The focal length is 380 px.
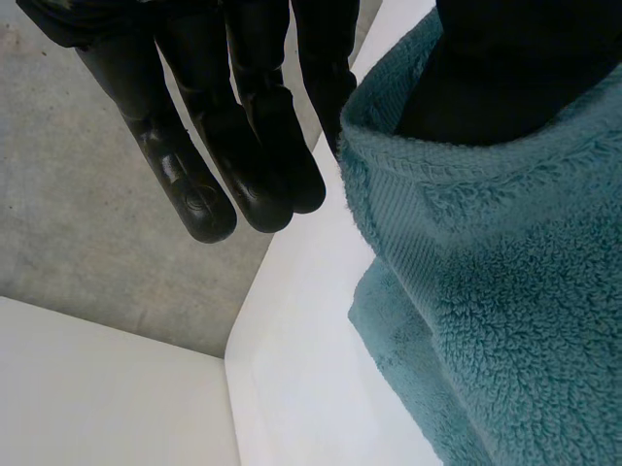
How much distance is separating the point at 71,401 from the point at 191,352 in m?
0.205

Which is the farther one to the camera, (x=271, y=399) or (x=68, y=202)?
(x=68, y=202)

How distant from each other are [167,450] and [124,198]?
0.336m

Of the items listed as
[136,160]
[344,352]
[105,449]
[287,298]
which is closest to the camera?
[344,352]

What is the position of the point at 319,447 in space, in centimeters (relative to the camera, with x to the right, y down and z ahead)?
(0.6, 16.1, 28.9)

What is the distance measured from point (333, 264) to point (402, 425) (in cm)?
18.7

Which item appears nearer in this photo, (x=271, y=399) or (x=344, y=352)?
(x=344, y=352)

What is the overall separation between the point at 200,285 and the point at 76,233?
18.9 cm

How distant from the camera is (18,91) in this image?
1.574ft

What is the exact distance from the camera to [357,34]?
59.0cm

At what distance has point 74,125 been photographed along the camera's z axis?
1.657 feet

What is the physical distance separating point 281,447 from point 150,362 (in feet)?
0.881

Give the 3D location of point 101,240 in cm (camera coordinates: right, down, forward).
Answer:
(-30.2, 0.6, 54.4)

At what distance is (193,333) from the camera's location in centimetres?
61.3

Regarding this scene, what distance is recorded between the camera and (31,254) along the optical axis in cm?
52.2

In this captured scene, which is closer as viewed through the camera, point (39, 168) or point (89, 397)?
point (89, 397)

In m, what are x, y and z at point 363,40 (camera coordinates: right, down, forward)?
(0.081, -0.306, 0.592)

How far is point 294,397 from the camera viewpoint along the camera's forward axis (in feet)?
1.156

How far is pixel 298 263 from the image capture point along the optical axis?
1.553 feet

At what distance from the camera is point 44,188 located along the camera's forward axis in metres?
0.510

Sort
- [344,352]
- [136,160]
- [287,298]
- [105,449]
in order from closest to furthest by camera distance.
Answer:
[344,352] → [105,449] → [287,298] → [136,160]

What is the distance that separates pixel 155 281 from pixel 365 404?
0.423 meters

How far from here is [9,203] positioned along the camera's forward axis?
50.2cm
